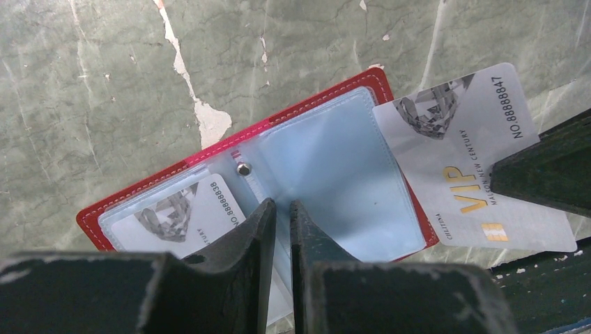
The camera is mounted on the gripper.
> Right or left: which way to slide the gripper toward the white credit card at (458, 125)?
right
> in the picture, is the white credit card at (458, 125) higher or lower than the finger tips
higher
